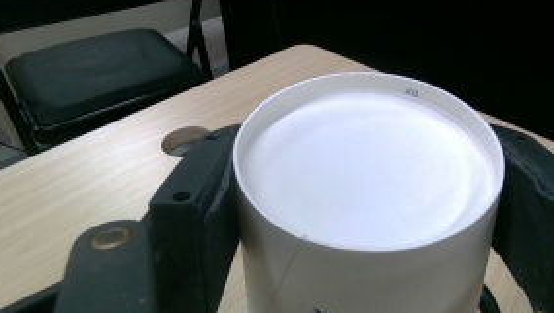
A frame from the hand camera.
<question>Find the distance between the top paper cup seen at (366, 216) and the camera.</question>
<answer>0.078m</answer>
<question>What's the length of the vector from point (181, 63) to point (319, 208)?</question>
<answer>1.049m</answer>
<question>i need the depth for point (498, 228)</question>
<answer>0.086m</answer>
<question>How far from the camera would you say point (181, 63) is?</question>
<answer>1.071m</answer>
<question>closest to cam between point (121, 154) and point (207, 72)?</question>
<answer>Point (121, 154)</answer>
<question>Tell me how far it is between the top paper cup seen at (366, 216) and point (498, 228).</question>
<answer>0.032m</answer>
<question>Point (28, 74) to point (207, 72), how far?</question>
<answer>0.405m</answer>
